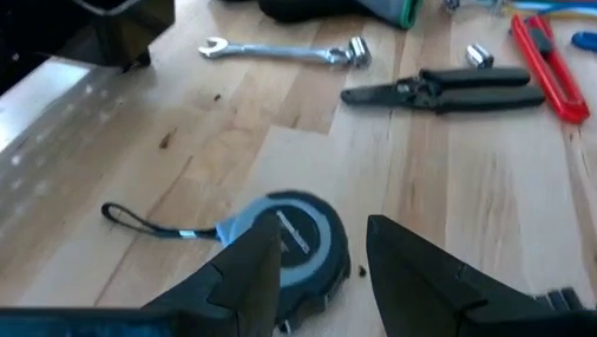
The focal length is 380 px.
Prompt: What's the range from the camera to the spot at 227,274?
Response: 69 millimetres.

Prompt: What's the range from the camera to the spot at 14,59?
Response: 289 millimetres.

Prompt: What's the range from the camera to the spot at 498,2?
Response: 413 millimetres.

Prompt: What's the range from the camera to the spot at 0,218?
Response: 235 millimetres.

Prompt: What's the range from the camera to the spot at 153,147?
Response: 277 millimetres.

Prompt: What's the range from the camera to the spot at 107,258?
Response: 218 millimetres.

